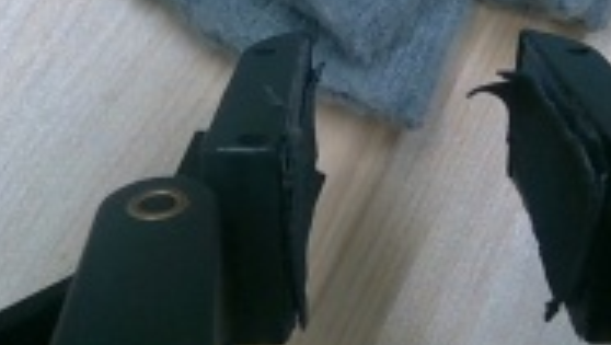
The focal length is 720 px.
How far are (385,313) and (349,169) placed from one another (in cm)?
2.8

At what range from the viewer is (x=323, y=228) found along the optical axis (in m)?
0.14

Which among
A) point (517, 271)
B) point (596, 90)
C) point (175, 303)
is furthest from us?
point (517, 271)

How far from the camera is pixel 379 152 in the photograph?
0.14 metres

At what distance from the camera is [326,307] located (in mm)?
133

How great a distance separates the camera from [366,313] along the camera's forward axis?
13.3cm

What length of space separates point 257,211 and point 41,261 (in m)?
0.07

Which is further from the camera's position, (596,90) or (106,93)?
(106,93)

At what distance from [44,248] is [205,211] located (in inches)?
2.67

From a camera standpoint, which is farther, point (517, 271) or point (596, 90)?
point (517, 271)

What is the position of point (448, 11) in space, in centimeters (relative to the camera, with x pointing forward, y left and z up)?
(13.9, -2.9, 3.2)

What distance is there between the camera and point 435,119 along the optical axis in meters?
0.14

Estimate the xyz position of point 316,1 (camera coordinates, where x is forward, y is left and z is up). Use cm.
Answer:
(13.5, -0.2, 3.3)

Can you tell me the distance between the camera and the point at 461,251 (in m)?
0.14

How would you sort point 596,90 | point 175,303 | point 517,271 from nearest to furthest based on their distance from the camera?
1. point 175,303
2. point 596,90
3. point 517,271

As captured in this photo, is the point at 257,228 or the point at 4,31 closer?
the point at 257,228

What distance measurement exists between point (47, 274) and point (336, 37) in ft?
0.22

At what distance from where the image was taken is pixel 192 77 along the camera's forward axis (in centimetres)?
14.1

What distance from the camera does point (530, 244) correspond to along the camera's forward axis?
0.451 ft

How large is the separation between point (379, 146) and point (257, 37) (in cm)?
3.2

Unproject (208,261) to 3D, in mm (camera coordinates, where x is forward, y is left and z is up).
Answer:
(69, 9, -8)

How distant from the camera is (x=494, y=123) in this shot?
142 mm

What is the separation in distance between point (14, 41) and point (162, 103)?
0.03 meters
